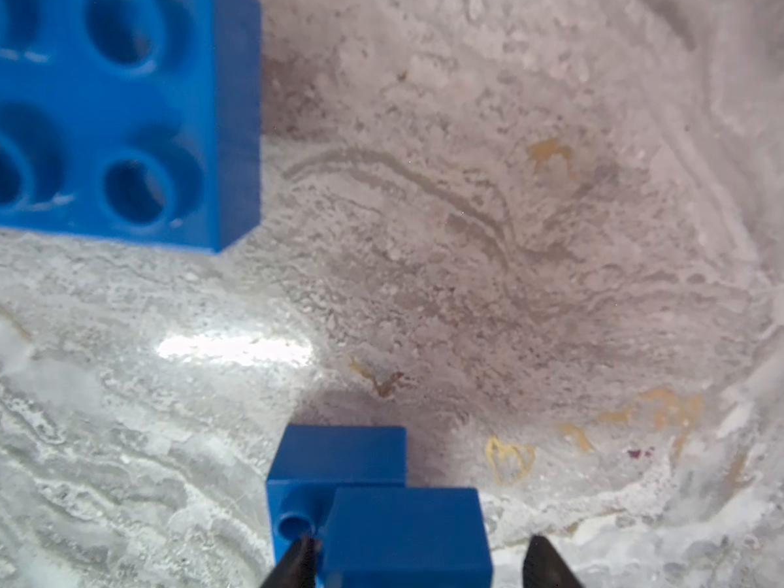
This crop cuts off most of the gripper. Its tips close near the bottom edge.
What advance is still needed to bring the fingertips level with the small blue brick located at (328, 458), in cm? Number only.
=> 1.6
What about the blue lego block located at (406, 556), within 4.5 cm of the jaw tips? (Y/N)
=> Y.
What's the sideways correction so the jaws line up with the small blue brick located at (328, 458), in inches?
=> 0.8 left
